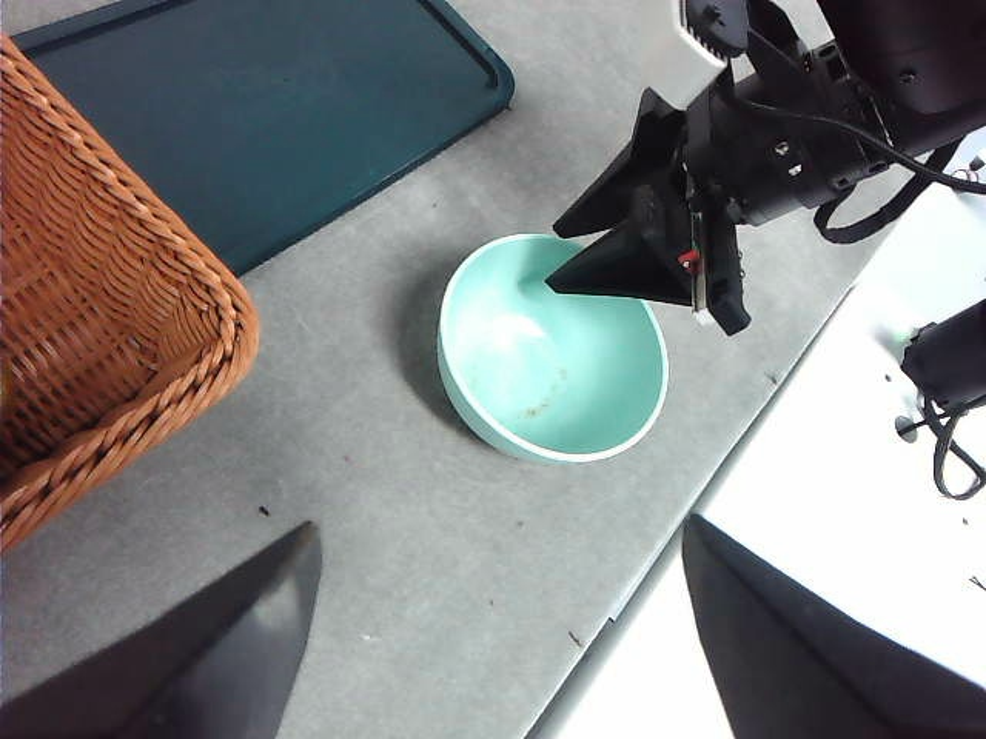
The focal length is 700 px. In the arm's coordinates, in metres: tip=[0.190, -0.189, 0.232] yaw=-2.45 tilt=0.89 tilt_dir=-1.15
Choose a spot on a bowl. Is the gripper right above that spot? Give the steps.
Bowl: at (555, 362)
Spot straight below the gripper: (357, 664)
Gap right in the image ≈ 0.096 m
Gap up in the image ≈ 0.160 m
Image right, in the arm's axes = (cos(yaw), sin(yaw)) = (cos(-2.45), sin(-2.45)) = (-0.770, -0.638)
Image up, in the arm's axes = (-sin(yaw), cos(yaw)) = (0.638, -0.770)
Move = gap right × image right + gap up × image up = 0.096 × (-0.770, -0.638) + 0.160 × (0.638, -0.770) = (0.028, -0.184) m
Goal = tip + move = (0.190, -0.189) + (0.028, -0.184) = (0.218, -0.373) m
Distance to move = √(0.028² + (-0.184)²) = 0.186 m
Lined up (within 0.02 m)? 0.186 ≥ 0.02, so no
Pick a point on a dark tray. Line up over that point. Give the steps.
Dark tray: at (264, 108)
Spot straight below the gripper: (357, 664)
Gap right in the image ≈ -0.079 m
Gap up in the image ≈ 0.281 m
Image right, in the arm's axes = (cos(yaw), sin(yaw)) = (cos(-2.45), sin(-2.45)) = (-0.770, -0.638)
Image up, in the arm's axes = (-sin(yaw), cos(yaw)) = (0.638, -0.770)
Move = gap right × image right + gap up × image up = -0.079 × (-0.770, -0.638) + 0.281 × (0.638, -0.770) = (0.240, -0.166) m
Goal = tip + move = (0.190, -0.189) + (0.240, -0.166) = (0.430, -0.355) m
Distance to move = √(0.240² + (-0.166)²) = 0.292 m
Lined up already (within 0.02 m)? 0.292 ≥ 0.02, so no
